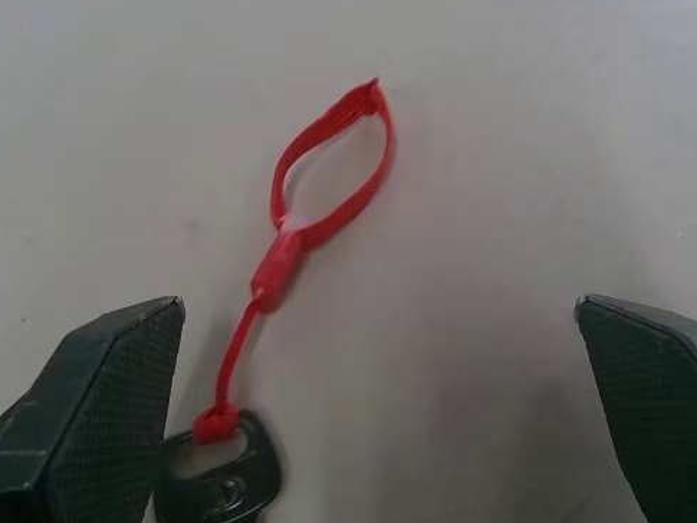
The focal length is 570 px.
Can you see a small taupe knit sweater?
No.
What is the distance between the camera and the spot at (x=612, y=253)? Tell me briefly.
Its depth is about 4.5 inches.
Estimate the distance between the camera and the spot at (x=430, y=398). Tell me briefly.
4.1 inches, roughly.
